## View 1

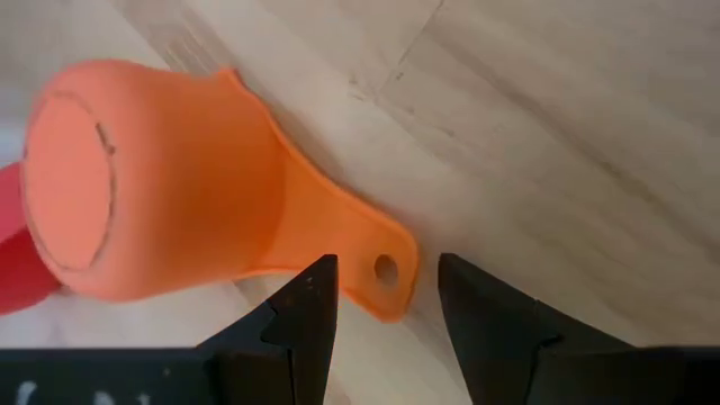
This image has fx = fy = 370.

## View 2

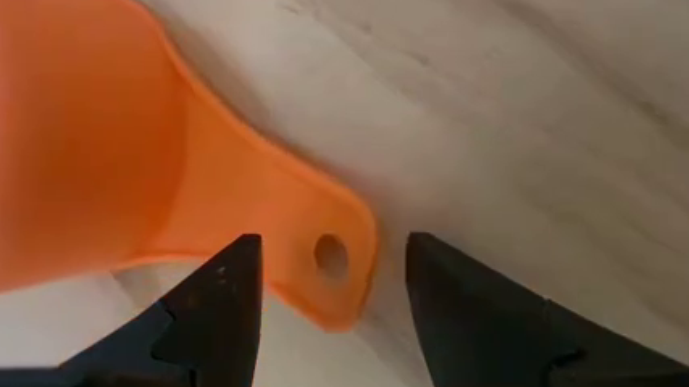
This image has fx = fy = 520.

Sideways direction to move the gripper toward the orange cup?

Left.

